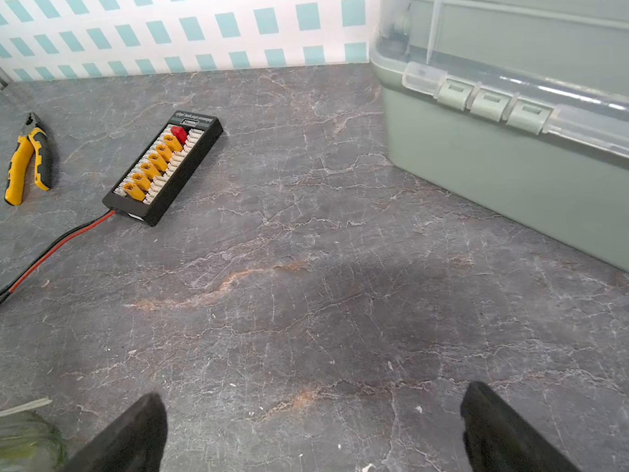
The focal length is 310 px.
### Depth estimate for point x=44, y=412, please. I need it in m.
0.247

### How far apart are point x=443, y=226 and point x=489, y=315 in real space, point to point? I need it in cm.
7.7

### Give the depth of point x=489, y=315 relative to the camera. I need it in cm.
22.6

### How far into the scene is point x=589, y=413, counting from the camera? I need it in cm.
18.8

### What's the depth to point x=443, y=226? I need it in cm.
26.9

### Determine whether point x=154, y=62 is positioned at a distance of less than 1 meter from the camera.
Yes

